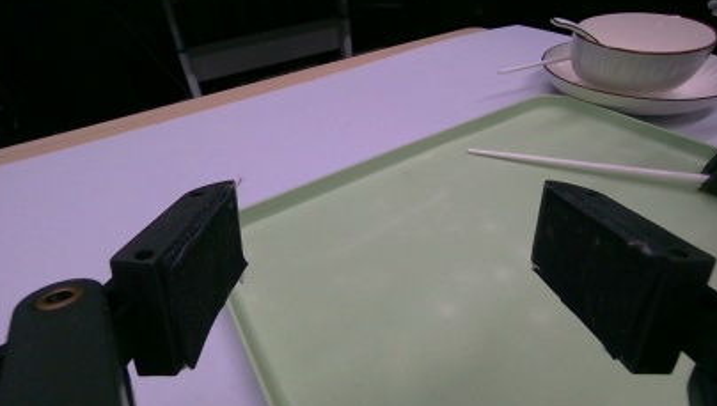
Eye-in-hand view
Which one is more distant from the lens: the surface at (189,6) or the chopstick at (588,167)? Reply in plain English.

Of the surface at (189,6) and the chopstick at (588,167), the camera is farther from the surface at (189,6).

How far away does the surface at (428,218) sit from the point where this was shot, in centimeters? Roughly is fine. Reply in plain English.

The z-distance from the camera to the surface at (428,218) is 28 cm.

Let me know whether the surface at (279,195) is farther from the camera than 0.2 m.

Yes.

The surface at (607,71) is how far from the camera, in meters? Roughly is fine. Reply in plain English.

From the lens, the surface at (607,71) is about 0.36 m away.

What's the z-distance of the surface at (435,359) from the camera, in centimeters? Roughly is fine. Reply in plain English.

The surface at (435,359) appears at a camera distance of 20 cm.

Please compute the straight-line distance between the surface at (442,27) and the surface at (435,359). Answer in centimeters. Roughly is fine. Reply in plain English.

A straight line from the surface at (442,27) to the surface at (435,359) would be 131 cm long.

